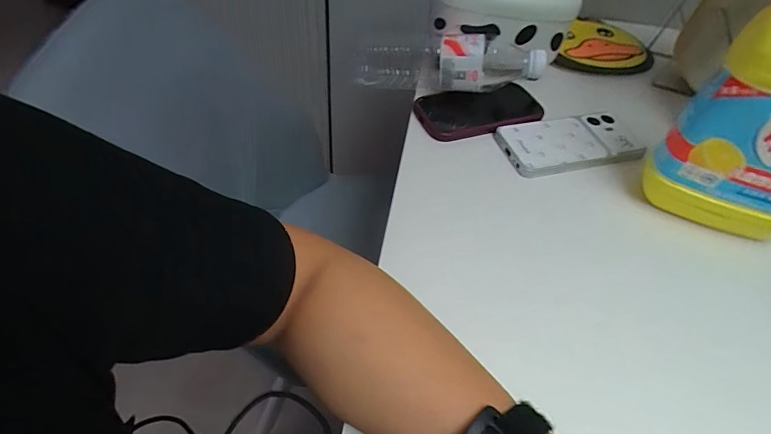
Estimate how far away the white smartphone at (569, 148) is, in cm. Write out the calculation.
Edge pixels: (505, 154), (633, 136)
True size parallel to the image plane ~ 15.2 cm
Apparent size = sqrt((633 - 505)**2 + (154 - 136)**2) = 129 px
Focal length ~ 420 px
Distance = focal length * true size / apparent size = 420 * 15.2 / 129 = 49.5 cm
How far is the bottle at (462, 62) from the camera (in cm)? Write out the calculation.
Edge pixels: (352, 62), (549, 62)
True size parallel to the image plane ~ 24.8 cm
Apparent size = 549 - 352 = 197 px
Distance = focal length * true size / apparent size = 420 * 24.8 / 197 = 52.9 cm
